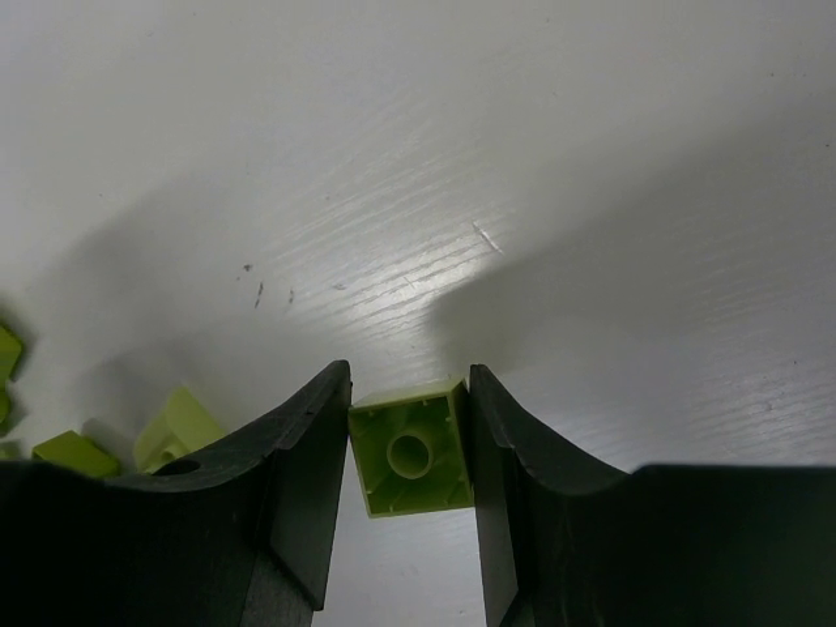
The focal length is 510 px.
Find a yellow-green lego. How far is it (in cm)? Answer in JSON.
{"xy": [184, 427], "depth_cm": 22.2}
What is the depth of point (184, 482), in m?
0.062
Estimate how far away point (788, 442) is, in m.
0.154
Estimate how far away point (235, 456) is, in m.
0.079
